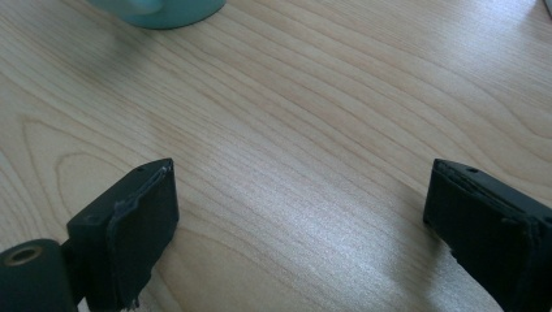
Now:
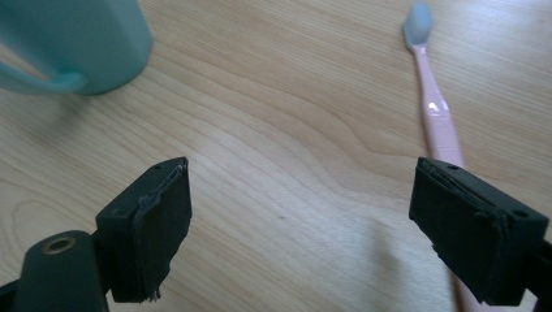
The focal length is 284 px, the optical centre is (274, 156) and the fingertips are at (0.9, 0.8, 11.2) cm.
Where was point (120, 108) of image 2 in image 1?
[196, 49]
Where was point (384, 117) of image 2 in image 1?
[544, 96]
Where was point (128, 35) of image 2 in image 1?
out of view
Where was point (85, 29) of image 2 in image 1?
out of view
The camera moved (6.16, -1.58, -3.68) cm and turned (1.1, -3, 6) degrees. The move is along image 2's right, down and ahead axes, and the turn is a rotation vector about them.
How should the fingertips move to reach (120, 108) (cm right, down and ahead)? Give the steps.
Match in image 1: (196, 49)
Lens distortion: small
Without the rotation = (196, 49) rotated by (-1.1, 3, -6) degrees = (202, 64)
Parallax in x = 202 - 120 = 82 px
Pixels from centre = 202 - 274 = -72 px
Depth = (focal length × move right - pixels from centre × move ahead) / parallax = (284 × 6.16 - (-72) × (-3.68)) / 82 = (1749.44 - 264.96) / 82 = 1484.48 / 82 = 18.1 cm
Right of the camera ≈ -10.0 cm
Down from the camera ≈ -3.1 cm
Offset = (right, down, depth) - fingertips = (-10.0, -3.1, 18.1) - (0.9, 0.8, 11.2) = (-10.9, -3.9, 6.9) cm
Is that point where the fingertips would close? no
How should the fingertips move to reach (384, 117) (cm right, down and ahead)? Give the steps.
Match in image 1: (544, 96)
Lens distortion: small
Without the rotation = (544, 96) rotated by (-1.1, 3, -6) degrees = (564, 69)
Parallax in x = 564 - 384 = 180 px
Pixels from centre = 564 - 274 = 290 px
Depth = (focal length × move right - pixels from centre × move ahead) / parallax = (284 × 6.16 - 290 × (-3.68)) / 180 = (1749.44 - (-1067.2)) / 180 = 2816.64 / 180 = 15.6 cm
Right of the camera = (x - centre x) × depth / focal length = (384 - 274) × 15.6 / 284 = 6.0 cm
Down from the camera = (y - centre y) × depth / focal length = (117 - 156) × 15.6 / 284 = -2.1 cm
Offset = (right, down, depth) - fingertips = (6.0, -2.1, 15.6) - (0.9, 0.8, 11.2) = (5.1, -2.9, 4.4) cm
Is that point where the fingertips would close? no
